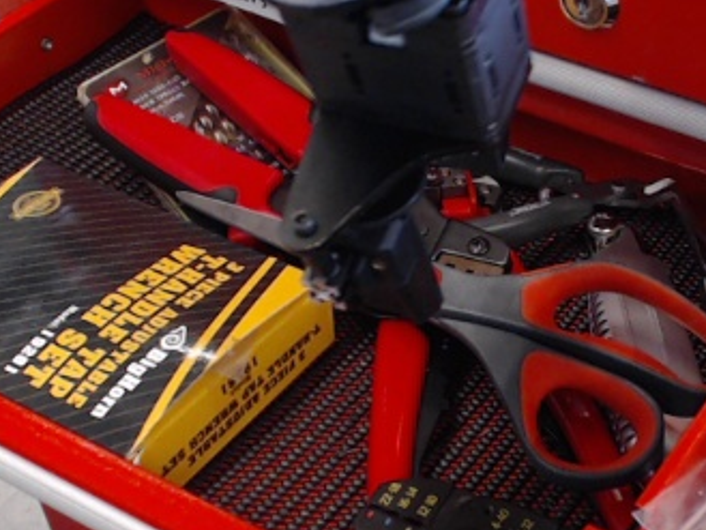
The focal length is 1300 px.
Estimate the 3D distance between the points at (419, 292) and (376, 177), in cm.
4.0
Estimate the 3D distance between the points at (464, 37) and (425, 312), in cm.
8.9
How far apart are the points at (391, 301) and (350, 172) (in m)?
0.037
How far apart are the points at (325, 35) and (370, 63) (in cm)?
1.1
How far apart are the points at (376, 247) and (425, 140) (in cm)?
2.7
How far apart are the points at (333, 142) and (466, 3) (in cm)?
5.4
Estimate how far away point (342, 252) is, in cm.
30.5
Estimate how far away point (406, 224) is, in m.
0.311
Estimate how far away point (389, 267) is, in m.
0.306
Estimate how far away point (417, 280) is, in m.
0.323
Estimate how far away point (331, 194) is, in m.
0.295
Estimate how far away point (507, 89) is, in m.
0.291
